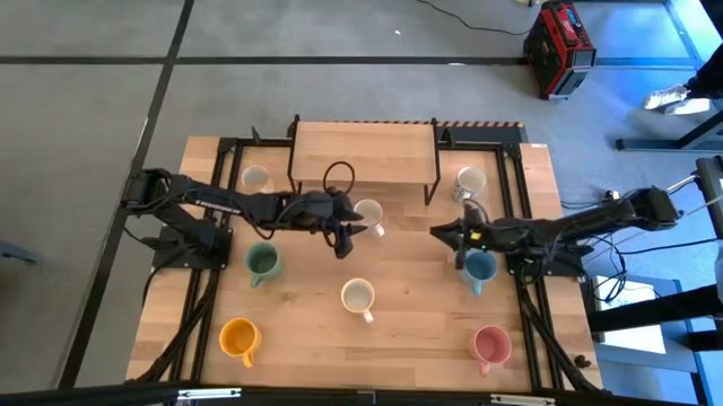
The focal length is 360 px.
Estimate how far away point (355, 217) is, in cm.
92.2
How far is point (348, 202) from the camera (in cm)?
82.9
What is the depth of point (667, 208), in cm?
74.0
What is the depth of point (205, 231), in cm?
90.6
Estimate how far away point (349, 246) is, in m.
0.816
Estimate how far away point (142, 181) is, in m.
0.690
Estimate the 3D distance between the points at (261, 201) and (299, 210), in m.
0.086
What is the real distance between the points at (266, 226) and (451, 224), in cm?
46.5
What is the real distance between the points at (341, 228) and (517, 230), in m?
0.395
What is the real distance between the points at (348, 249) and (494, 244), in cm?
35.4
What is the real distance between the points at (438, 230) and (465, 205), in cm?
9.7
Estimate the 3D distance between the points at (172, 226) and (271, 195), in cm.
25.2
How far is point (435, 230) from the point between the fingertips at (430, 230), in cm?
1.2
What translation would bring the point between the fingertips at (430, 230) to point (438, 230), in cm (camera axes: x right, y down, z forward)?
2.0, 0.0, -0.2
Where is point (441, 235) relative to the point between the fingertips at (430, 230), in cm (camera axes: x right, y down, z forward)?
2.1, 1.0, -2.5
